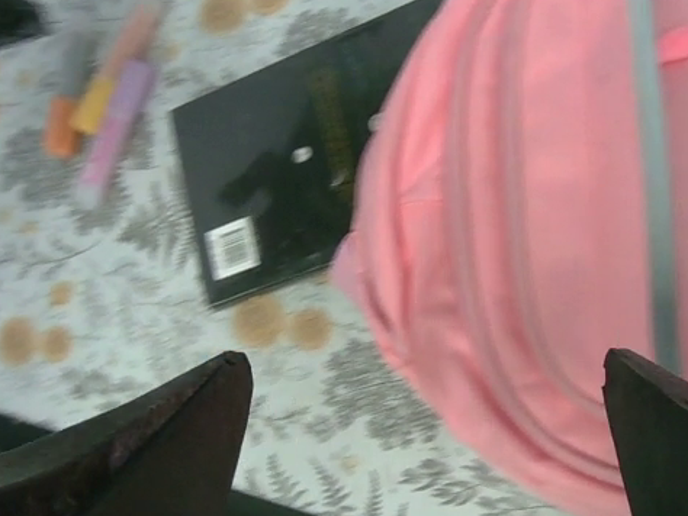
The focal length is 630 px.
[request] Estimate how far the bag at column 497, row 265 sits to the left or right of the gripper tips. Reply in plain English.
[reply] Should be 0.031 meters right.
[request] So is the black book at column 275, row 134 left of the fingers, or right of them? Reply in plain English.
[reply] My answer: left.
[request] Is the bag at column 497, row 265 beyond where the jaws end up after a 0.05 meters advance along their pointing direction?
[reply] yes
[request] Distance the end effector must still advance to come level with the black book at column 275, row 134? Reply in plain English.
[reply] 0.269 meters forward.
